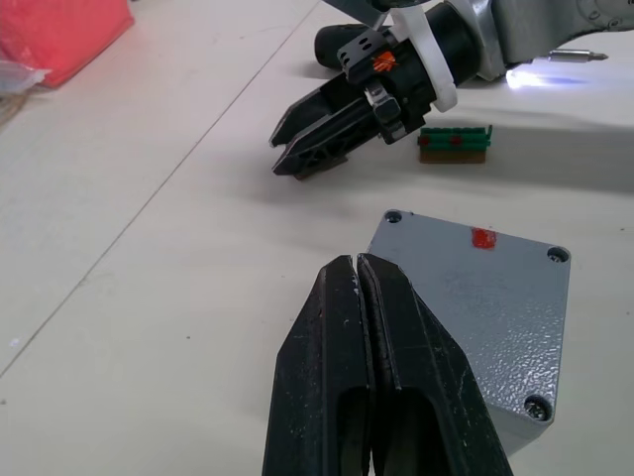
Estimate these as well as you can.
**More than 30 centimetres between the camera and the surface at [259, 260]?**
No.

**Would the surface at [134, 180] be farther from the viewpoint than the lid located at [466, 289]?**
Yes.

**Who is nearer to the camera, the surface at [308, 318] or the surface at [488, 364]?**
The surface at [308, 318].

